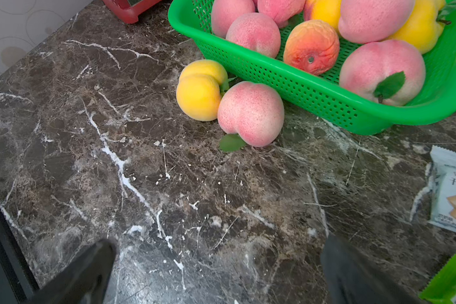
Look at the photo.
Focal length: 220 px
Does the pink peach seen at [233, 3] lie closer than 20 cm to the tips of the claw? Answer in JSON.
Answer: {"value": false}
